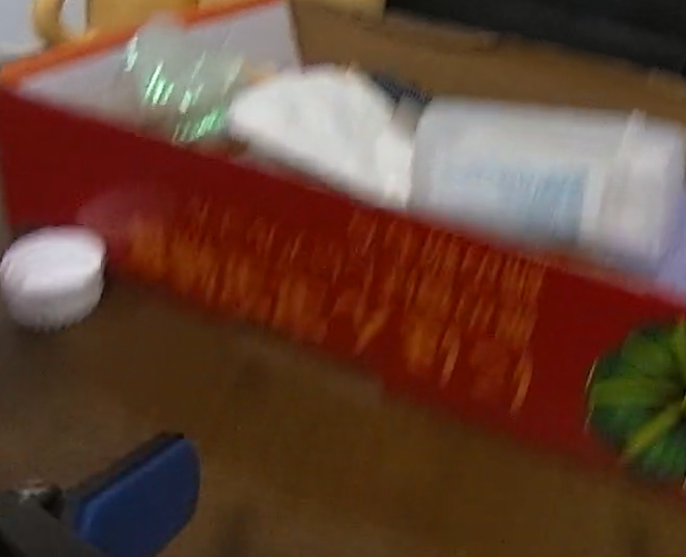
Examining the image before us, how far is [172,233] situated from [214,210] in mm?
25

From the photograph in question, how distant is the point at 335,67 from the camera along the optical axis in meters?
0.46

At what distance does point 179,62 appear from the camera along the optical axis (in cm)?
28.7

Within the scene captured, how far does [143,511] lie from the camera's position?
0.371ft

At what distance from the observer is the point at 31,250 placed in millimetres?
283

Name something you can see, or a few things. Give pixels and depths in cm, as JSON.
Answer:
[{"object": "box", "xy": [450, 279], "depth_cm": 21.5}, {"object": "cap", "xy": [53, 279], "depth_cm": 26.8}]

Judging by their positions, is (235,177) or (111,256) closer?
(235,177)

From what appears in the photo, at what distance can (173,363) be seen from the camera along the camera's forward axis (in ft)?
0.85

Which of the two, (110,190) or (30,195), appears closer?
(110,190)

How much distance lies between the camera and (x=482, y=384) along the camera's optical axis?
0.23 meters

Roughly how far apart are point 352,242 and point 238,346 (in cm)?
6.7

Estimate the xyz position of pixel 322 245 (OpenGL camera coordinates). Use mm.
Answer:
(-6, 10, -232)

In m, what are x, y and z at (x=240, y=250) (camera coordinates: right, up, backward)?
(-0.034, 0.009, -0.252)

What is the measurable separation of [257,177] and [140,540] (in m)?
0.14

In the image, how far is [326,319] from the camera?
0.25m

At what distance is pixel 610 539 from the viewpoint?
7.91 inches

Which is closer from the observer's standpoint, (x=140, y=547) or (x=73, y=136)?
(x=140, y=547)

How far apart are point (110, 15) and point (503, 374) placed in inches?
17.62
